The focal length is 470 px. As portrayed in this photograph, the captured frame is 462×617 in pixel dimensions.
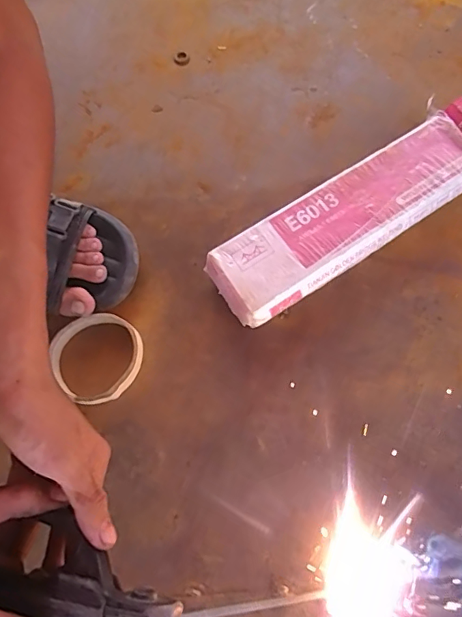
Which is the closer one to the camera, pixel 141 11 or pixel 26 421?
pixel 26 421

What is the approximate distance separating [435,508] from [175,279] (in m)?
0.318

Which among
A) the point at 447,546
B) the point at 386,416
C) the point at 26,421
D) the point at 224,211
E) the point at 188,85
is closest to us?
the point at 26,421

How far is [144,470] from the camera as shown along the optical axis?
449 millimetres

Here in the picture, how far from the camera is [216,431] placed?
0.453m

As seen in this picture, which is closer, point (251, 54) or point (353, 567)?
point (353, 567)

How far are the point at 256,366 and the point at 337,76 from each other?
0.382 meters

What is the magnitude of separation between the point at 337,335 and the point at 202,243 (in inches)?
6.94

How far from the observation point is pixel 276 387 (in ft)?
1.489

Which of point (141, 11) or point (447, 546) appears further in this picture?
point (141, 11)

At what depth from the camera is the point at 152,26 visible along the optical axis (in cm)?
61.6

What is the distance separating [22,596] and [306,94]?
1.812 feet

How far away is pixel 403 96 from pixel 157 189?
317 mm

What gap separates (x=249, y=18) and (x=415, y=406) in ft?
1.801

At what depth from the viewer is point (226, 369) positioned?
46.7 cm

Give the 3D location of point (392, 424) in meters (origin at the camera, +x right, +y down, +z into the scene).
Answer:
(0.146, 0.103, 0.430)

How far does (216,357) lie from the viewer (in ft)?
1.550

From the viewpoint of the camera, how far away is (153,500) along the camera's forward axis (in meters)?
0.439

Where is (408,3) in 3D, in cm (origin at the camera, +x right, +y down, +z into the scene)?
(25.2, -43.3, 60.3)

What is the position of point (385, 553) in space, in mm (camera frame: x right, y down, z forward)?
(127, 197, 402)

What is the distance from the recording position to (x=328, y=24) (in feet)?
1.943

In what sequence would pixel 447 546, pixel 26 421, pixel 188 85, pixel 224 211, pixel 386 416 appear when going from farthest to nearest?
pixel 188 85 → pixel 224 211 → pixel 386 416 → pixel 447 546 → pixel 26 421

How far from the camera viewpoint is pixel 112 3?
63.6 cm
